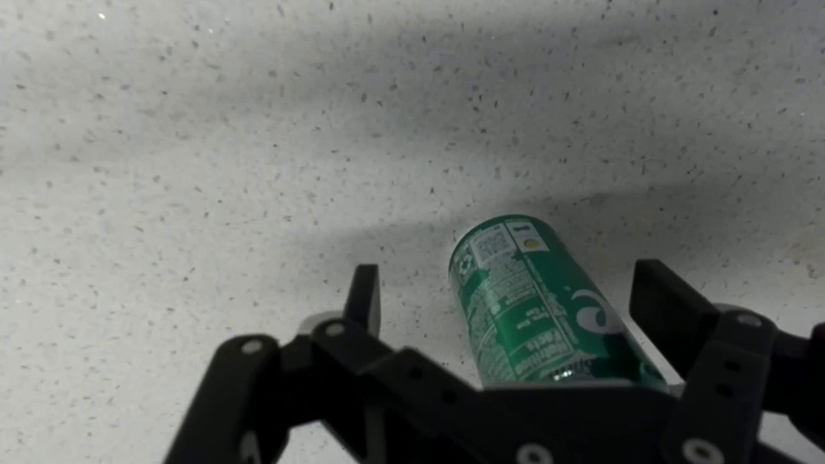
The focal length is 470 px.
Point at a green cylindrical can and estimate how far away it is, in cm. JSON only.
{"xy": [548, 334], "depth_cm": 15.5}
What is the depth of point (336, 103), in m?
0.18
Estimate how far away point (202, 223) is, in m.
0.20
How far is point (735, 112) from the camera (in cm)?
21.1
